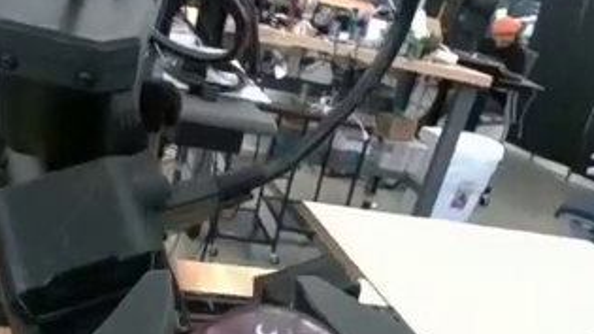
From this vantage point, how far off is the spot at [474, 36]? 3.784 meters
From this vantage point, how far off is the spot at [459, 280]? 1.076 meters
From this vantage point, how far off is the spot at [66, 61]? 0.199 meters
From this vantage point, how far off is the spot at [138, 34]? 0.206 meters
